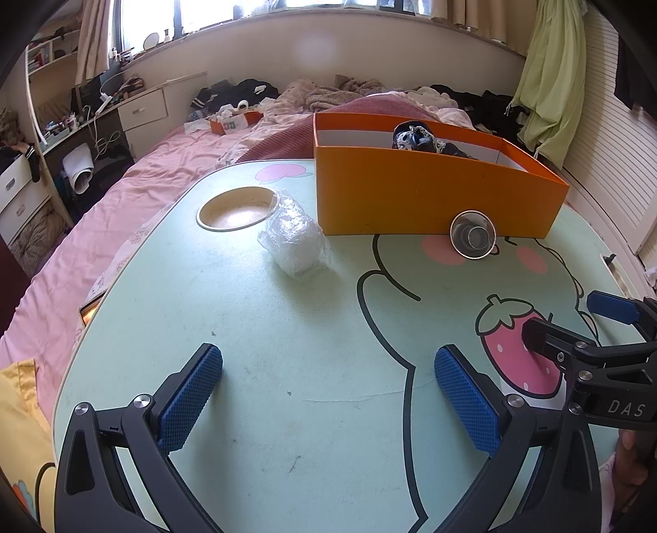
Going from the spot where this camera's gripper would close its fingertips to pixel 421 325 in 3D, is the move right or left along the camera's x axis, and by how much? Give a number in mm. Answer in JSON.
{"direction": "right", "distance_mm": 52}

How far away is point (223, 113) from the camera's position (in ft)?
2.727

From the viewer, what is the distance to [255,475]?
7.7 cm

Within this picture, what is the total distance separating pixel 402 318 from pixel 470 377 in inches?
2.26

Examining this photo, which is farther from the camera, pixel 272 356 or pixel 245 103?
pixel 245 103

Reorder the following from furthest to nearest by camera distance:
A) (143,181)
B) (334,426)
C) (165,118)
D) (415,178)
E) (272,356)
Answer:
1. (165,118)
2. (143,181)
3. (415,178)
4. (272,356)
5. (334,426)

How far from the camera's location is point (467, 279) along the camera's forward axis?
5.99 inches

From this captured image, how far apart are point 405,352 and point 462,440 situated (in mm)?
54

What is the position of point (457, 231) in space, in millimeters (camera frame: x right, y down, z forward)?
(96, -32, 167)

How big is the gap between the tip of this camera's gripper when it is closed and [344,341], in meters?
0.012

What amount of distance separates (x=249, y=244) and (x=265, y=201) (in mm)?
73

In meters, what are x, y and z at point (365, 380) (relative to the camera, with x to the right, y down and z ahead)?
(0.018, 0.049, 0.109)

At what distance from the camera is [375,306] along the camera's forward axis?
0.139 metres

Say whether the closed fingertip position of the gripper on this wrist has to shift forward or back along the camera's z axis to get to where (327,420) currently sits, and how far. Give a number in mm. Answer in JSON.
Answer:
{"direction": "back", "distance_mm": 35}

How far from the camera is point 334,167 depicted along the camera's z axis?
143 millimetres

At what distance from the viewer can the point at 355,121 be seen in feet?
0.740

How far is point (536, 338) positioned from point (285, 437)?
0.145 m

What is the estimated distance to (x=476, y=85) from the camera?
858mm

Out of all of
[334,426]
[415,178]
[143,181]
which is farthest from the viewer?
[143,181]

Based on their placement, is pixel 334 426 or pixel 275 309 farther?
pixel 275 309

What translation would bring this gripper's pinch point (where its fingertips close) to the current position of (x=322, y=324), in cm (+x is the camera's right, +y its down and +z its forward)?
(-0.2, -0.9, 0.0)

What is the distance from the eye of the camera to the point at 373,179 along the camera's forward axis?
149 mm

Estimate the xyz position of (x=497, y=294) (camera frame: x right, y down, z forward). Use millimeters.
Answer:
(116, 13, 143)

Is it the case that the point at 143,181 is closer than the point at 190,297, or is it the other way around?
the point at 190,297

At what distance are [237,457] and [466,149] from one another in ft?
1.129

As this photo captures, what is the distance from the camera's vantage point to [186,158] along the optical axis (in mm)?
705

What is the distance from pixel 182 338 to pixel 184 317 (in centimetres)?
1.5
